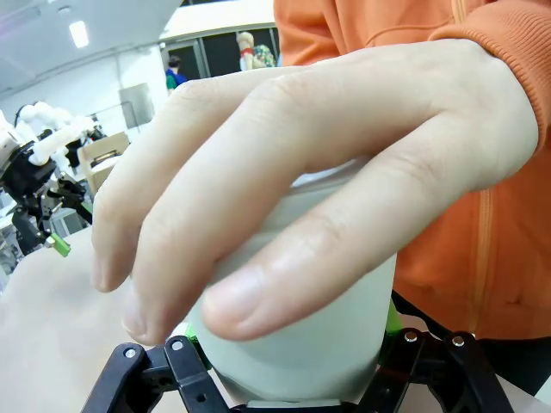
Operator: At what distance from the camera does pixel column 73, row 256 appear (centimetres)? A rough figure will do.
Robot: 61 centimetres
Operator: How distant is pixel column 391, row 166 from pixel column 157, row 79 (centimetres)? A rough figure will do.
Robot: 657 centimetres
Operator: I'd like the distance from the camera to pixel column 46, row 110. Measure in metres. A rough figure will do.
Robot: 1.66 metres
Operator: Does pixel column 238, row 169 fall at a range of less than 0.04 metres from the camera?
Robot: no
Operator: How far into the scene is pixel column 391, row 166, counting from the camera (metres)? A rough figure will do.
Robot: 0.07 metres
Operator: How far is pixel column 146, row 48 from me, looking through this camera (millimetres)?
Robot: 5296 millimetres
